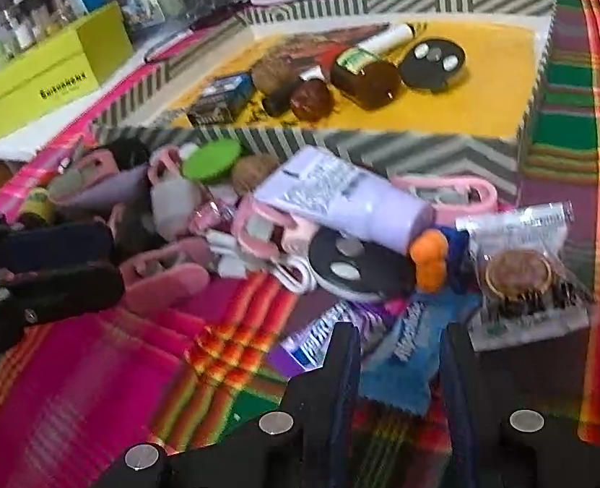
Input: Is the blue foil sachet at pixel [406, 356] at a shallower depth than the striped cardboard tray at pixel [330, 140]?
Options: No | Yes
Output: Yes
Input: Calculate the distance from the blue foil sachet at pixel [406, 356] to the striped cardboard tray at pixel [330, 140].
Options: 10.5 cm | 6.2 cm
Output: 10.5 cm
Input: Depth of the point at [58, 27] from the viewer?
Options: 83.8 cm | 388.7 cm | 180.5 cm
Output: 83.8 cm
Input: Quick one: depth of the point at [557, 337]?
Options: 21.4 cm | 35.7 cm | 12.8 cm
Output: 12.8 cm
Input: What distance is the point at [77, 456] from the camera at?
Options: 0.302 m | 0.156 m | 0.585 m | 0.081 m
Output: 0.156 m
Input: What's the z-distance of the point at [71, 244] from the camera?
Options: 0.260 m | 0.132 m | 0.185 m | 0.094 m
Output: 0.185 m
